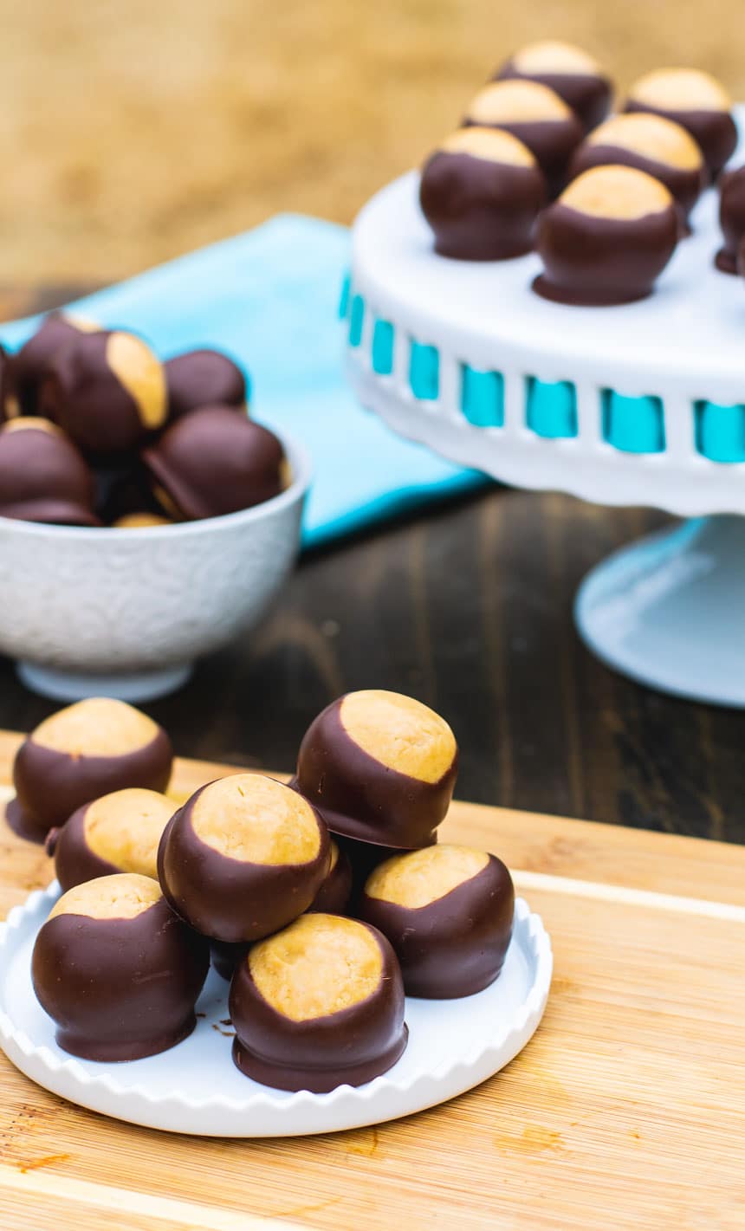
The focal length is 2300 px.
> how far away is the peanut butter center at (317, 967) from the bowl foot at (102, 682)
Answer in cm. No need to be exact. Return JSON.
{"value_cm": 21}
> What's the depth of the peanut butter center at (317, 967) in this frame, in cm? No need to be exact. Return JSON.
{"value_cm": 39}
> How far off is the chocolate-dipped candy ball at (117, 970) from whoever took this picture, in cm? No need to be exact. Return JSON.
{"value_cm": 39}
